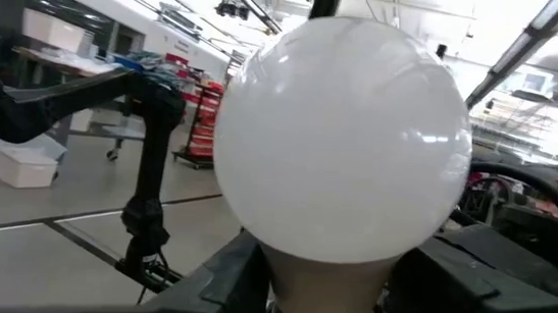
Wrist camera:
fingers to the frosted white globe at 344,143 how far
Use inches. Around 2.1 inches, I'd say.
